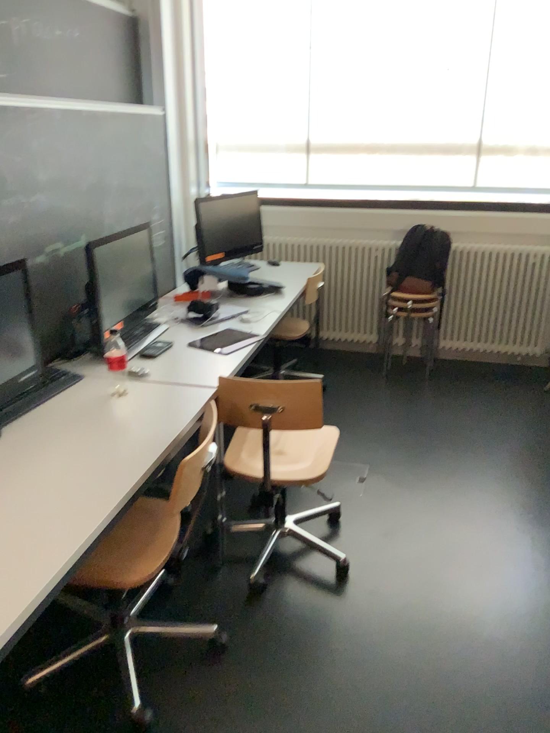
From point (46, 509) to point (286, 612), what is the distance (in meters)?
1.03

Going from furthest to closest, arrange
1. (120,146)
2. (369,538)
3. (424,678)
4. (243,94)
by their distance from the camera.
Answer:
(243,94) > (120,146) > (369,538) > (424,678)

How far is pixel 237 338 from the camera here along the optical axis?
258 centimetres

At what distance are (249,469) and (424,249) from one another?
7.68ft

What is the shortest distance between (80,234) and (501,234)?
282 centimetres

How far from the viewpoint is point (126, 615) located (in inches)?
75.6

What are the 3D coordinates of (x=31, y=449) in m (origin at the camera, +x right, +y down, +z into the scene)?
(-0.66, 0.25, 1.67)

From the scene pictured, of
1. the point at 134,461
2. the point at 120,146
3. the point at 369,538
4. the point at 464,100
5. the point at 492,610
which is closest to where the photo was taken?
the point at 134,461

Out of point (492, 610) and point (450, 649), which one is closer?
point (450, 649)

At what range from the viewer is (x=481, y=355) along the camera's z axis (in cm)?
436

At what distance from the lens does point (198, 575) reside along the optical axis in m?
2.26

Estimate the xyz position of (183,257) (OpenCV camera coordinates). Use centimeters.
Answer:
(-52, -58, 351)

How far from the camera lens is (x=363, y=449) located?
3.17 metres

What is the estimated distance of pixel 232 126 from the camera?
4453mm

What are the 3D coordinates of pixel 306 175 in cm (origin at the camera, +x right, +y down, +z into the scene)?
(24, -135, 447)

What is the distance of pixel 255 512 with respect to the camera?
8.57 feet

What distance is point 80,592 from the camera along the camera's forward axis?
2082 millimetres

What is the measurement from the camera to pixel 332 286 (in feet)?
14.5

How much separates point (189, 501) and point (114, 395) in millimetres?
659

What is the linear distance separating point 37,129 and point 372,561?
201cm

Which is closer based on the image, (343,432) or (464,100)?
(343,432)

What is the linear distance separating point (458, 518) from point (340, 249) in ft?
7.58
